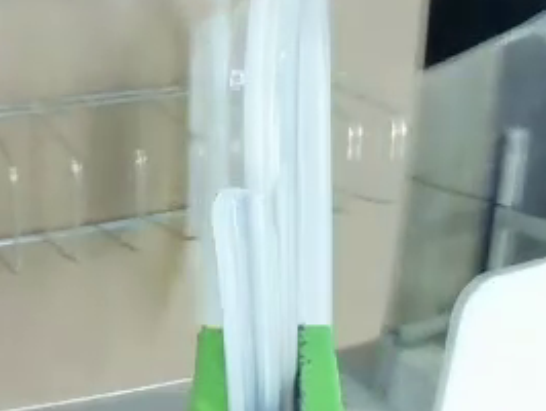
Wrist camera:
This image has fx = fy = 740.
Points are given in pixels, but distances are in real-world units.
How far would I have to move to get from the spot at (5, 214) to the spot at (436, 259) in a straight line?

165.2cm.

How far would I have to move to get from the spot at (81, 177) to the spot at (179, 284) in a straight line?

11.8cm.

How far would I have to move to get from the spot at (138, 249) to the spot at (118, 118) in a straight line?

9.9cm.

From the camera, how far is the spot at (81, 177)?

49.1cm.

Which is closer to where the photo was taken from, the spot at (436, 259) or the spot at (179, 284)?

The spot at (179, 284).

